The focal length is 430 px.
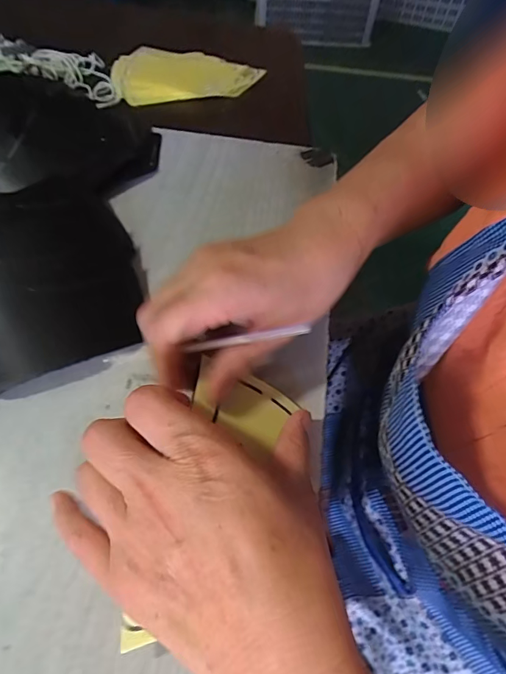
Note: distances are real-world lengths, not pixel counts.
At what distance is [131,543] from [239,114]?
1.435 feet

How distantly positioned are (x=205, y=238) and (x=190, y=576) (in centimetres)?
25.2

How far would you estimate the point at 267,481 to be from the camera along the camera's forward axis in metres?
0.182

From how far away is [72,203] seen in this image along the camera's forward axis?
0.339 m

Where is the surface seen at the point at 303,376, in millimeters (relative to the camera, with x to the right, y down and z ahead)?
(33, 26, 280)

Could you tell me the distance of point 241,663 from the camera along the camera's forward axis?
5.99 inches

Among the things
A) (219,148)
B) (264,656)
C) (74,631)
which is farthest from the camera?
(219,148)

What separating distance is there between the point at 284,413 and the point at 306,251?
3.75 inches

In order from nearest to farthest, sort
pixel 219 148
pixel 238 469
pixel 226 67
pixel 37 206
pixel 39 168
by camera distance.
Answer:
pixel 238 469 < pixel 37 206 < pixel 39 168 < pixel 219 148 < pixel 226 67

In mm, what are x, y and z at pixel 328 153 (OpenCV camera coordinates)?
(73, -177, 414)

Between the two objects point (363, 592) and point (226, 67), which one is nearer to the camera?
point (363, 592)

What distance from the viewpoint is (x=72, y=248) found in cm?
30.7

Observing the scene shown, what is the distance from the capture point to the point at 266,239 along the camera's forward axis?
0.784 ft

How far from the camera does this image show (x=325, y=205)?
0.269 meters

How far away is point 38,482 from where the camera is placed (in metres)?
0.240

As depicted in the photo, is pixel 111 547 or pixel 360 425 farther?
pixel 360 425

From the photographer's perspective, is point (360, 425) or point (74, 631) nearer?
point (74, 631)

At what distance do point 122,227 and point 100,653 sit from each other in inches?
11.22

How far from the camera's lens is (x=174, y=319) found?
0.221 meters

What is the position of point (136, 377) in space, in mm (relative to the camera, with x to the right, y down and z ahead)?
(-76, 26, 278)

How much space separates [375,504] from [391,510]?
18 millimetres

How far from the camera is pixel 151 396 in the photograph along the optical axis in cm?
19.7

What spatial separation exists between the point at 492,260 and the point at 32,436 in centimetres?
27.7
